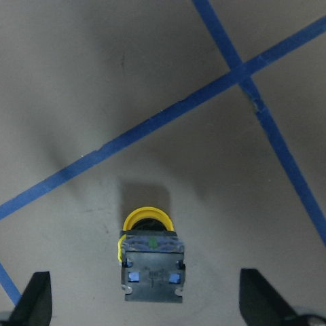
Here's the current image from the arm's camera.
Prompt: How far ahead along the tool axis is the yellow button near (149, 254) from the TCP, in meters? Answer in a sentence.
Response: Moving straight along its axis, the tool tip reaches the level of the yellow button near (149, 254) after 0.017 m.

